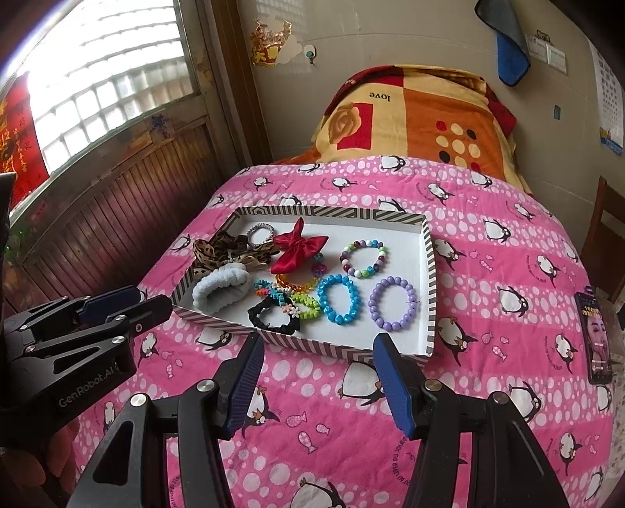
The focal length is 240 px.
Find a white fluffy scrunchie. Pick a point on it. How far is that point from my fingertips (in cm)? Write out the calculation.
Where the fingertips would meet: pixel (316, 343), depth ≈ 12.9 cm
White fluffy scrunchie: pixel (221, 290), depth ≈ 29.9 cm
Forward = object depth - fingertip depth = 29.9 - 12.9 = 17.0 cm
Right of the fingertips ≈ -12.4 cm
Down from the fingertips ≈ -1.9 cm
Straight-line distance = sqrt(forward^2 + right^2 + down^2) = sqrt(17.0^2 + (-12.4)^2 + (-1.9)^2) = 21.1 cm
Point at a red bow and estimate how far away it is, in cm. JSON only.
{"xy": [299, 245], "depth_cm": 32.8}
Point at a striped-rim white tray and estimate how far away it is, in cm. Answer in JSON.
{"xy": [428, 274], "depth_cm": 27.8}
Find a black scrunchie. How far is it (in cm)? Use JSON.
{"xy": [272, 315], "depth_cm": 29.1}
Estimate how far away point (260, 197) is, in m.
0.476
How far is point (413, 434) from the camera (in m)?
0.061
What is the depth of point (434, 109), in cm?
43.5
